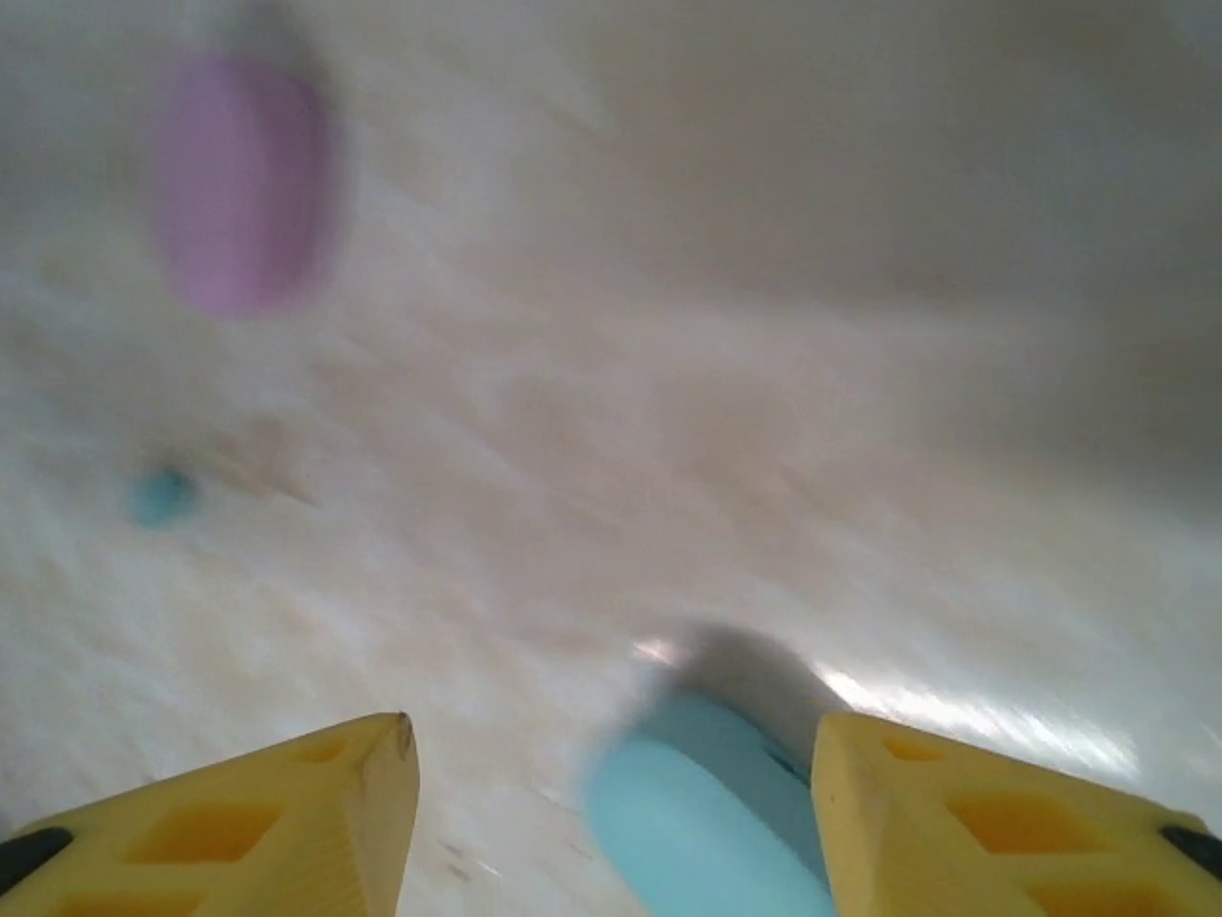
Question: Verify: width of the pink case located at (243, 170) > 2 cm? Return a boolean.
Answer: True

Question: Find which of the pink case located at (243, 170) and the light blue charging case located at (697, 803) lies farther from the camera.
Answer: The pink case.

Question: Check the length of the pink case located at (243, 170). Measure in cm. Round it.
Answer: Around 6 cm.

